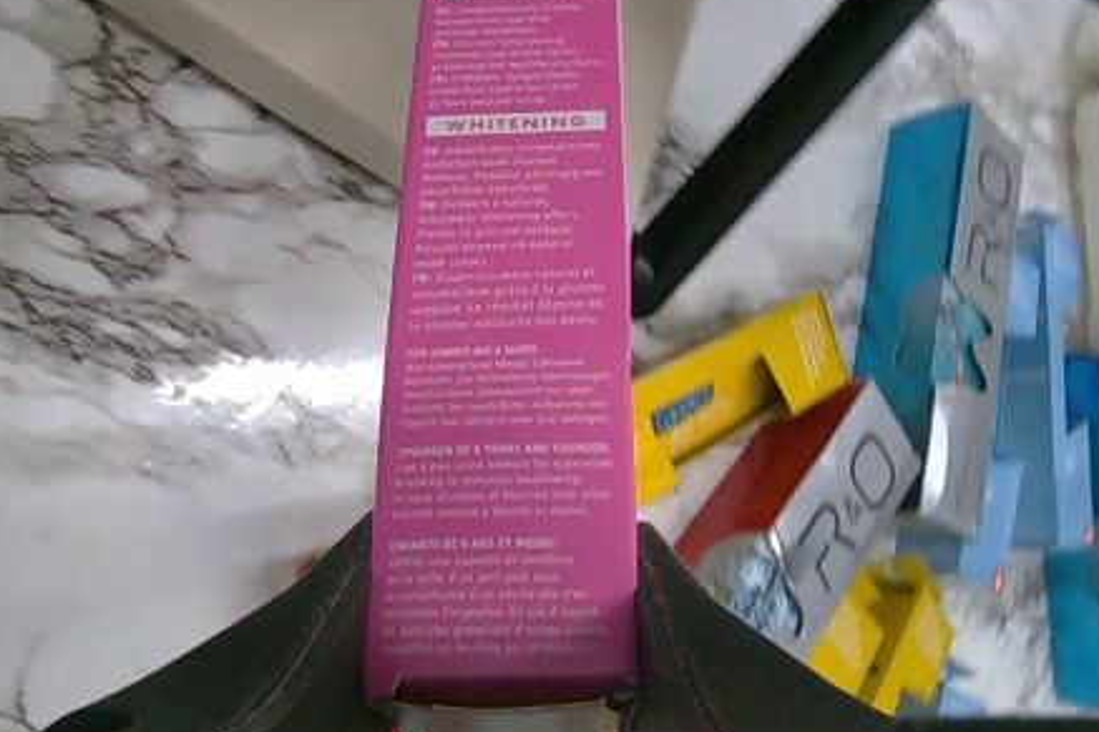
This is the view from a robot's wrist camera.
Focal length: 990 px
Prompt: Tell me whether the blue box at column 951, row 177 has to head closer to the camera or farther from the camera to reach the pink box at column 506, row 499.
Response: closer

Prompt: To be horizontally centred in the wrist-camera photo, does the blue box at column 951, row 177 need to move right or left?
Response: left

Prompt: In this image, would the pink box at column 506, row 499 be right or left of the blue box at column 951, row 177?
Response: left

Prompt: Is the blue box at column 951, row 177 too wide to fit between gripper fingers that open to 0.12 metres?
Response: no

